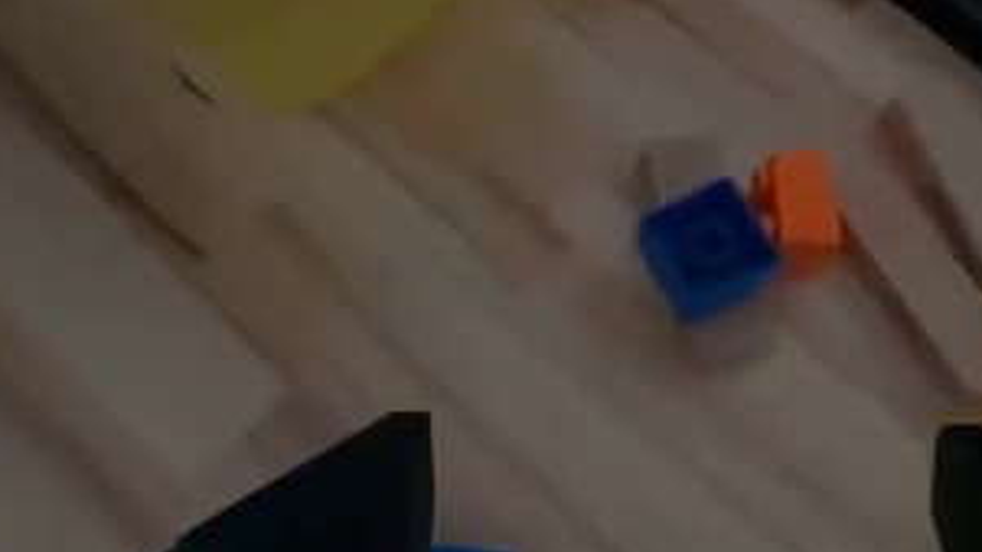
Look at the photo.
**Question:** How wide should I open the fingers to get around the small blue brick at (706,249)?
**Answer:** 3.5 centimetres

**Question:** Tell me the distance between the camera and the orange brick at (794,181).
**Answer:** 33.3 centimetres

